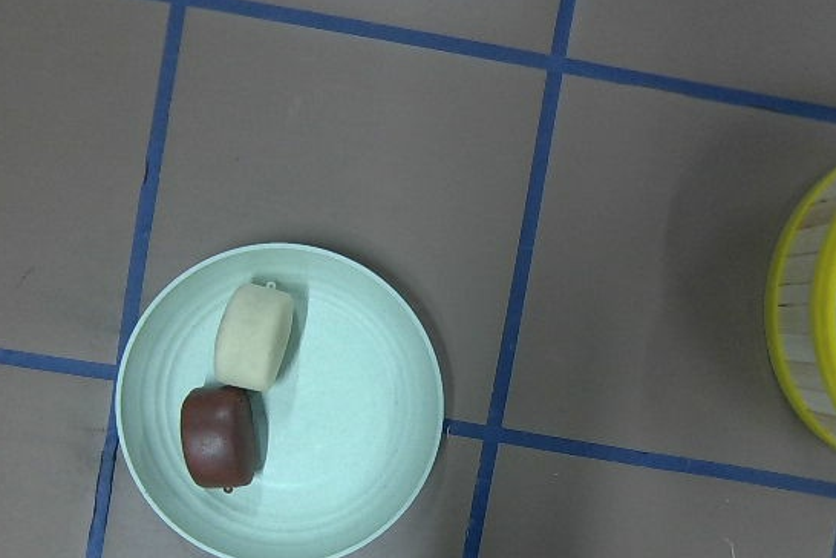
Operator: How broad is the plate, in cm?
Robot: 20
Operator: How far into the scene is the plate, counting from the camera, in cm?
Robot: 46
